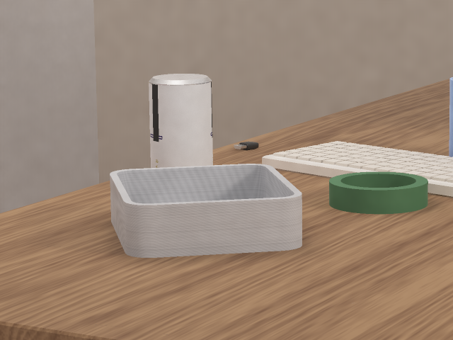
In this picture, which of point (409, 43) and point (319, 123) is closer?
point (319, 123)

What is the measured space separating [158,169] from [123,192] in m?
0.118

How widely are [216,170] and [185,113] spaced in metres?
0.101

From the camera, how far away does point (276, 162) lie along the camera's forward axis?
1.763 m

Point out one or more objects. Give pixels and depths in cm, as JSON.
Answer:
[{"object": "can", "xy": [180, 120], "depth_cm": 160.7}]

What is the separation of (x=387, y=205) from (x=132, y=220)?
0.953 feet

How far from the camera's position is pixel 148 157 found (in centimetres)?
524.1

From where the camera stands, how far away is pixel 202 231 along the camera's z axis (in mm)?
1360

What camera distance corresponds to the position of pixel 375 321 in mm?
1148

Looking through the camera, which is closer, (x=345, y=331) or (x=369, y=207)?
(x=345, y=331)

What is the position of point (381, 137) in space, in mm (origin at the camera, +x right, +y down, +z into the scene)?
(198, -42, 1983)

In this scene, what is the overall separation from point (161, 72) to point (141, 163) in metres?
0.316

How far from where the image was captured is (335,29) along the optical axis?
535.1 centimetres

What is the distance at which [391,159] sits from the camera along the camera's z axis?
5.652 ft

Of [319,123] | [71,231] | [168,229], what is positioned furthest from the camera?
[319,123]

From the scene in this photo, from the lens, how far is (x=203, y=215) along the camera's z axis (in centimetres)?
135.8

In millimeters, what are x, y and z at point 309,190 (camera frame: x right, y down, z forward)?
(88, 21, 1646)

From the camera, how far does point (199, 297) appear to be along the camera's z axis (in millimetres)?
1225
